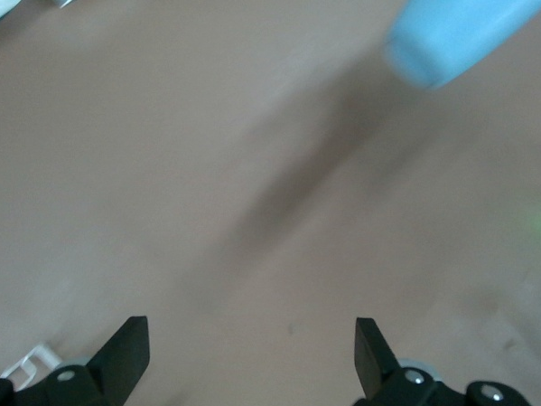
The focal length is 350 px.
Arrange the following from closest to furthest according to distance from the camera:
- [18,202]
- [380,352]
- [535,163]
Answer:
[380,352] → [18,202] → [535,163]

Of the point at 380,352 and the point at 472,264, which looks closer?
the point at 380,352

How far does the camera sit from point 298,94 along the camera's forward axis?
617mm

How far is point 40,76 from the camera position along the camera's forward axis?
54.5 cm

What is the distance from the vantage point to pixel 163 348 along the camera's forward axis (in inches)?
22.51

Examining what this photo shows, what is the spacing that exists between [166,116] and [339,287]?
1.376 feet

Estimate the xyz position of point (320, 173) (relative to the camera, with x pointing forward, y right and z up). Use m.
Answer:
(0.623, 0.088, 0.053)

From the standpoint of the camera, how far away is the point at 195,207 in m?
0.584

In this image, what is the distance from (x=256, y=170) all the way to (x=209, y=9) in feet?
0.929

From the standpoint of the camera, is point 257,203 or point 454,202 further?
point 454,202

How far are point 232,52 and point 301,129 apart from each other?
17.5 cm

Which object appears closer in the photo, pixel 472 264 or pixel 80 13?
pixel 80 13

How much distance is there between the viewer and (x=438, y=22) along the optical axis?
326 mm

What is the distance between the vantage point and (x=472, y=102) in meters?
0.682

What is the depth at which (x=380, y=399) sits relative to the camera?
9.2 cm

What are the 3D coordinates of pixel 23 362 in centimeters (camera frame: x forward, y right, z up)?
(53.3, -37.8, -24.4)

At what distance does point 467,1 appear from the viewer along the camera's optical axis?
310 millimetres

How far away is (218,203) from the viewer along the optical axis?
59.0cm

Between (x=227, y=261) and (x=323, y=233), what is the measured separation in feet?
0.579

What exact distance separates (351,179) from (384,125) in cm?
12.0

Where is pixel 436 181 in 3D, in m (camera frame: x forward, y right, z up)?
(0.664, 0.318, 0.041)

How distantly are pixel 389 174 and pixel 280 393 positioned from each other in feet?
1.437

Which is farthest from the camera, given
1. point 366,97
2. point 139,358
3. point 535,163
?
point 535,163
